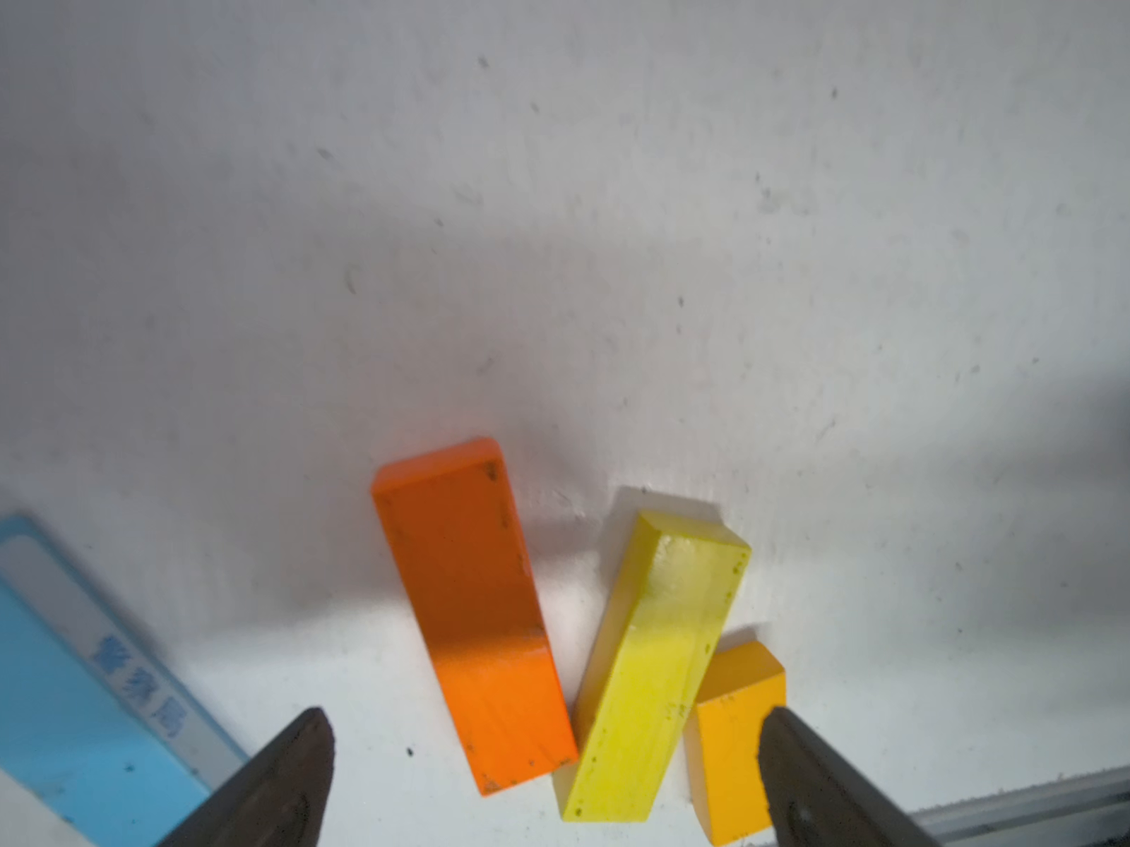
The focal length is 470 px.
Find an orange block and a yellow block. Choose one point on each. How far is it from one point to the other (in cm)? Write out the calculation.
Orange block: at (466, 601), depth ~ 11.0 cm
Yellow block: at (657, 660), depth ~ 13.1 cm
Offset across the image ~ 5.4 cm
Depth offset = 13.1 - 11.0 = 2.1 cm
Straight-line distance = sqrt(offset across the image**2 + depth offset**2) = sqrt(5.4**2 + 2.1**2) = 5.8 cm
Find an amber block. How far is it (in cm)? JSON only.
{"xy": [733, 734], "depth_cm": 14.4}
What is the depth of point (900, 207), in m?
0.117
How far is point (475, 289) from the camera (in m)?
0.105
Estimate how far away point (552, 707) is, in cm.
12.5
